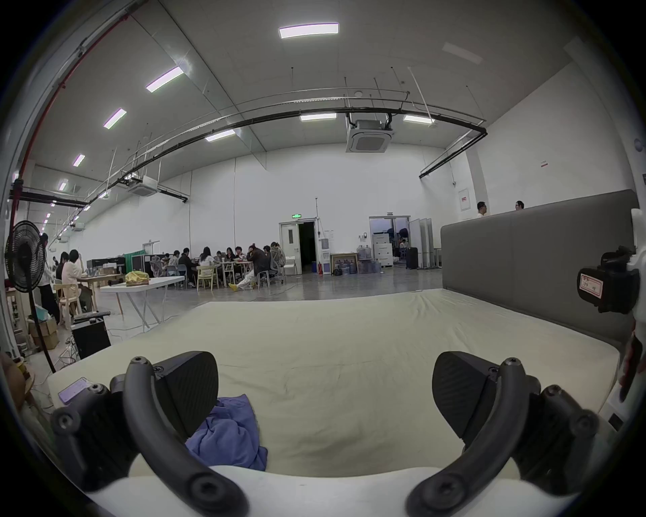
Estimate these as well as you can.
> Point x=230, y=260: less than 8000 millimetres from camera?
Yes
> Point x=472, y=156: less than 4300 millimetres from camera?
No
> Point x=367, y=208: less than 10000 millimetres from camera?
Yes
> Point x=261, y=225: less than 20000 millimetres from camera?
Yes
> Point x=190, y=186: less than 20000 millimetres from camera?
Yes
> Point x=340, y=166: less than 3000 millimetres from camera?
No
